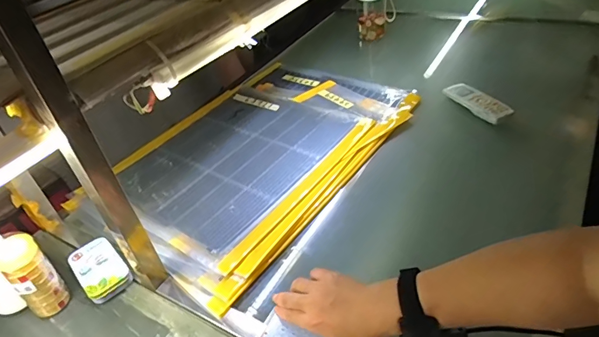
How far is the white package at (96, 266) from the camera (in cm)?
64.2
